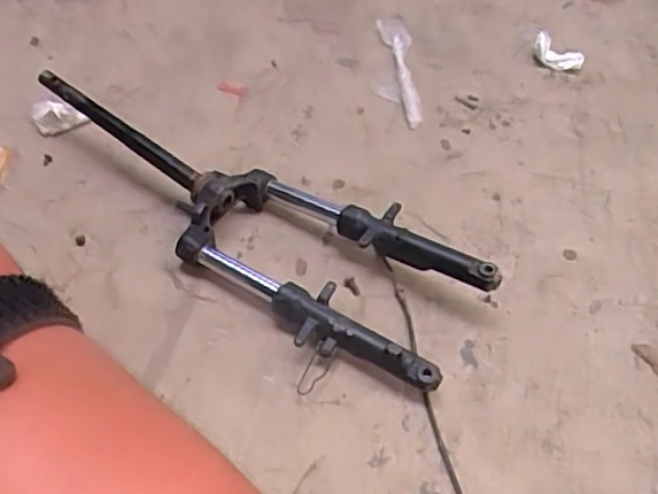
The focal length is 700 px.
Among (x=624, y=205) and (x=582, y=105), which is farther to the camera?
(x=582, y=105)

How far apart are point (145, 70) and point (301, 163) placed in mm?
310

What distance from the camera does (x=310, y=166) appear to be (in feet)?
3.450

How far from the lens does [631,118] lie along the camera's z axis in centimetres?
116.8

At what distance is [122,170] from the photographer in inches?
39.37

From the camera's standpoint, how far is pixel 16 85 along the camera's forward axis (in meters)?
1.158

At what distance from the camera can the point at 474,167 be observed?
1.034 m

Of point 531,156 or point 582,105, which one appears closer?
point 531,156

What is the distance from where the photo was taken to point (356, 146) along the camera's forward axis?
3.533ft

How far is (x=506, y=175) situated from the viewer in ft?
3.357

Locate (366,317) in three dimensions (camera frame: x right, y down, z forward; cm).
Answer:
(4.8, 8.9, 87.9)

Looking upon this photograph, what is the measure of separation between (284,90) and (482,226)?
1.224 feet

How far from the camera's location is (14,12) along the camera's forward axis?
1188mm

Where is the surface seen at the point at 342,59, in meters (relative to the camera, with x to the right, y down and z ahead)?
(0.023, -0.308, 1.145)

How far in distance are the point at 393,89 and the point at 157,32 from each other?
431 mm

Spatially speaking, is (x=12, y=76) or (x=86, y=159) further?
(x=12, y=76)

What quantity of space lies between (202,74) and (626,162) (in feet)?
2.225

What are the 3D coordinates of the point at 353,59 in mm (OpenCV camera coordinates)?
(40, -315, 1171)

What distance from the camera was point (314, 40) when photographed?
1.170m

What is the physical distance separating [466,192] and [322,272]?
0.818ft

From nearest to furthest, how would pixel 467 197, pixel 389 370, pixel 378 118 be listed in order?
pixel 389 370, pixel 467 197, pixel 378 118

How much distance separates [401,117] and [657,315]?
1.521ft

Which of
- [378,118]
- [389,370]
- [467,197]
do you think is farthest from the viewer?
[378,118]
